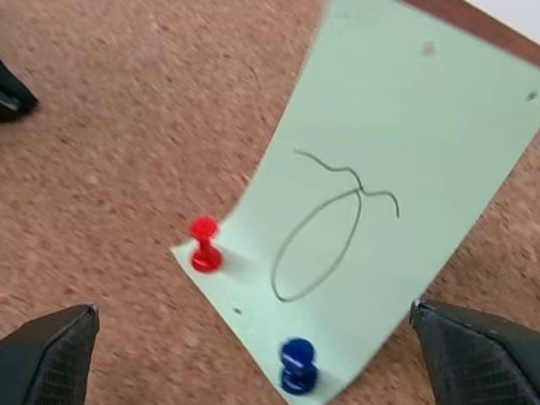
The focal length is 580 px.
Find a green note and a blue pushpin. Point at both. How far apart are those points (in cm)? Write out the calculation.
Green note: at (402, 168), depth: about 11.8 cm
Blue pushpin: at (298, 363), depth: about 10.9 cm
Difference in the image plane: about 4.5 cm
Depth difference = 11.8 - 10.9 = 0.9 cm
Distance = sqrt(difference in the image plane^2 + depth difference^2) = sqrt(4.5^2 + 0.9^2) = 4.6 cm
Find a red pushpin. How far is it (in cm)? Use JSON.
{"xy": [206, 242], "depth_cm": 13.0}
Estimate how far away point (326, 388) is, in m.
0.116
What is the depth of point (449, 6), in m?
0.197
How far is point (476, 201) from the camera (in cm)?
11.0
